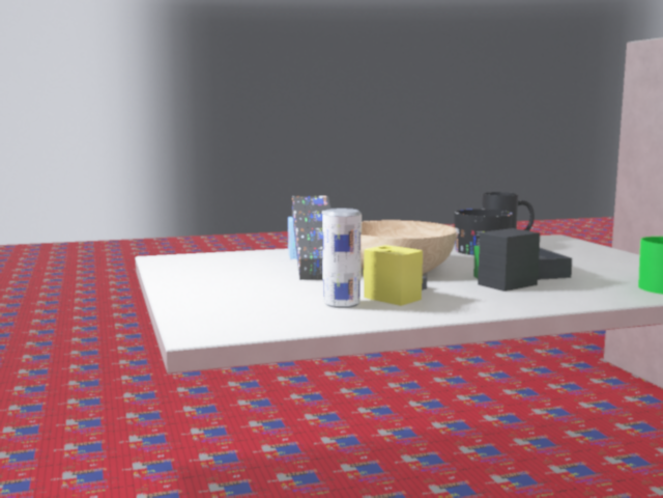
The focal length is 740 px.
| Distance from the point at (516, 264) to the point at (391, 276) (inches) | 8.6 |
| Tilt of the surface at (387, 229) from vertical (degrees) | 7 |
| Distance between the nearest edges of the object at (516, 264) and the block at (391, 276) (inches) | 5.4 |
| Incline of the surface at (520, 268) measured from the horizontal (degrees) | 90 |
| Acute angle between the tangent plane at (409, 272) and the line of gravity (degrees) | 0 |
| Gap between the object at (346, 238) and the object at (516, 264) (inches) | 8.8 |
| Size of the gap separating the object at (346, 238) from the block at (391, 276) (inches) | 0.9 |
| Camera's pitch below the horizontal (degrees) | 10 |
